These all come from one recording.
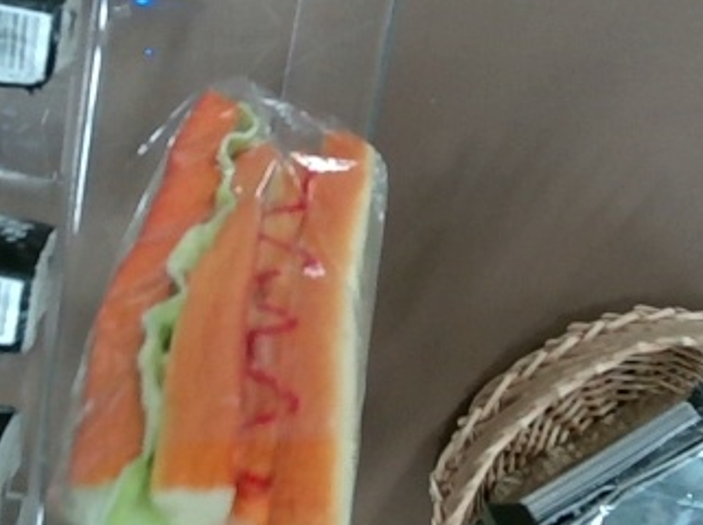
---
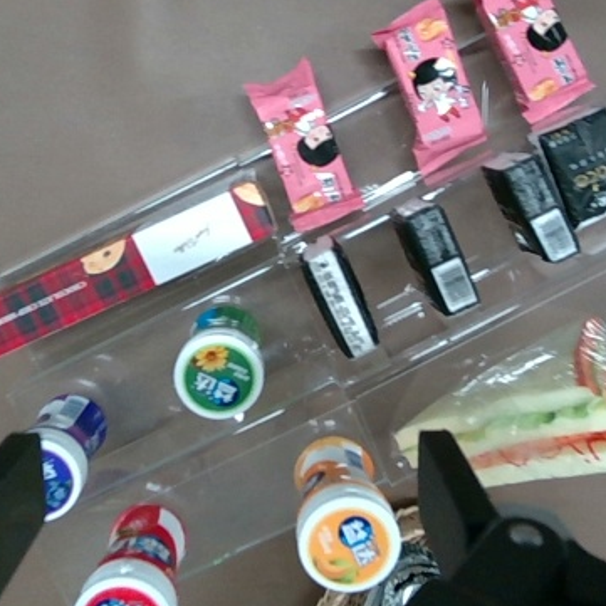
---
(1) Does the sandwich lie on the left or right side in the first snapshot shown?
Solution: Left
